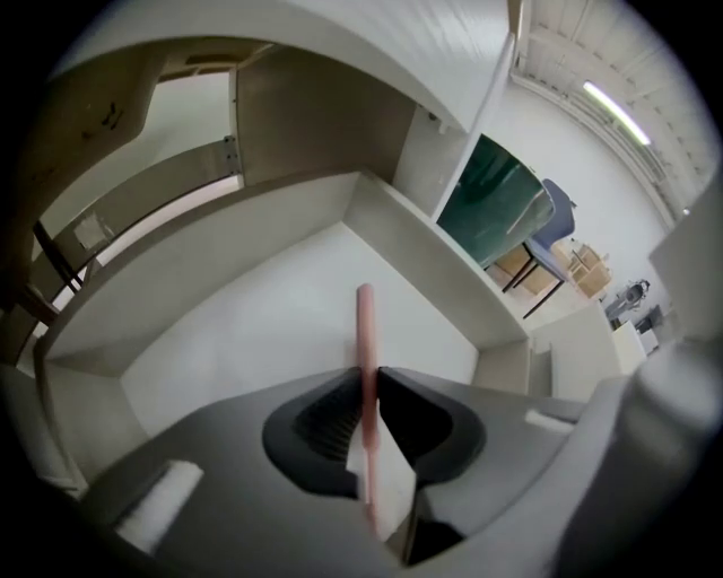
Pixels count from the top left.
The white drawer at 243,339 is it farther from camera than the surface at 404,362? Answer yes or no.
no
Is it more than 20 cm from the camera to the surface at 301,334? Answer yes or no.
no
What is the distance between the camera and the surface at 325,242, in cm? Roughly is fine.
16 cm
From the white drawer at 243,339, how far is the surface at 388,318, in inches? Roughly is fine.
4 in
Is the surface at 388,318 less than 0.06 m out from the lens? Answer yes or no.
no
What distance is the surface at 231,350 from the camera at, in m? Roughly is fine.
0.10 m
